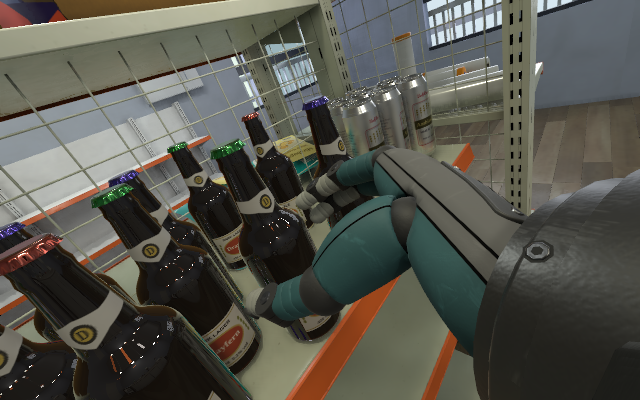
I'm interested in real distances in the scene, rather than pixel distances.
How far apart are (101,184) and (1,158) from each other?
0.64 m

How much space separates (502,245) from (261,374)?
0.961ft

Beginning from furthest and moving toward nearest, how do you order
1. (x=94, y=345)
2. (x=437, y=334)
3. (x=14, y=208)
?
(x=14, y=208)
(x=437, y=334)
(x=94, y=345)

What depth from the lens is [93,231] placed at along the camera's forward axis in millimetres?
2165

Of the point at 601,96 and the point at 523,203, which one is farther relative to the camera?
the point at 601,96

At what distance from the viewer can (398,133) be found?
0.51 metres

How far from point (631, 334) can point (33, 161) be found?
2.83 meters

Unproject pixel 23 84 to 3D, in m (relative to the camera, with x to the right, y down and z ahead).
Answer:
(-0.408, -0.159, 0.360)

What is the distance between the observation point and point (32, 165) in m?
1.89

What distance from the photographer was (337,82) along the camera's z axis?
2.132 feet

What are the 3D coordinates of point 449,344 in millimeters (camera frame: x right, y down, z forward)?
(284, 317, 573)

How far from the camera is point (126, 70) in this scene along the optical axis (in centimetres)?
49.7

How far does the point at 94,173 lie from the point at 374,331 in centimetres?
253.9

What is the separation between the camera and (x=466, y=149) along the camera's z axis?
552 mm

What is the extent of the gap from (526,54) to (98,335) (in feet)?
2.20

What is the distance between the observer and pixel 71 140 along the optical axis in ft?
6.76

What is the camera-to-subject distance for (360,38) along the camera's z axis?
371.1 cm

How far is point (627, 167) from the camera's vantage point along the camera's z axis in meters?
1.70

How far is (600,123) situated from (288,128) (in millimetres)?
2835

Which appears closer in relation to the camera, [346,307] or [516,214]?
[516,214]

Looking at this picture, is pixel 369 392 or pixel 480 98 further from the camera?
pixel 480 98

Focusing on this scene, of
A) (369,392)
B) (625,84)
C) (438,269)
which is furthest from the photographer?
(625,84)

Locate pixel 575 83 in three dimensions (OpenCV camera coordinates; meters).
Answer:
(2.565, -1.169, 2.624)
